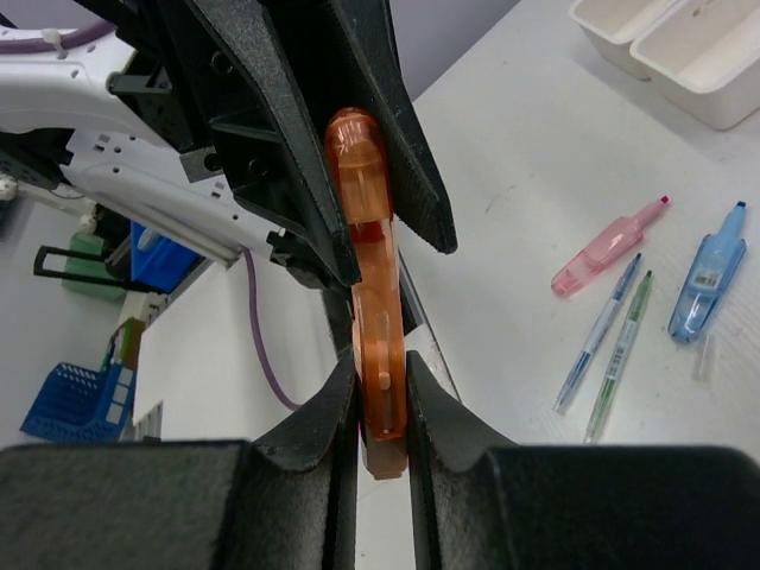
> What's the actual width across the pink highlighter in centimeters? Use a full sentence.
In reality, the pink highlighter is 2.5cm wide.
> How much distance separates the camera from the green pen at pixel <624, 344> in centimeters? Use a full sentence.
From where the picture was taken, the green pen at pixel <624, 344> is about 35.2cm away.
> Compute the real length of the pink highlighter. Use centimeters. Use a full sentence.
In the real world, the longest dimension of the pink highlighter is about 11.7cm.
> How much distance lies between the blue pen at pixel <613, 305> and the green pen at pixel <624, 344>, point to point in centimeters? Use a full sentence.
The real-world distance between the blue pen at pixel <613, 305> and the green pen at pixel <624, 344> is approximately 3.4cm.
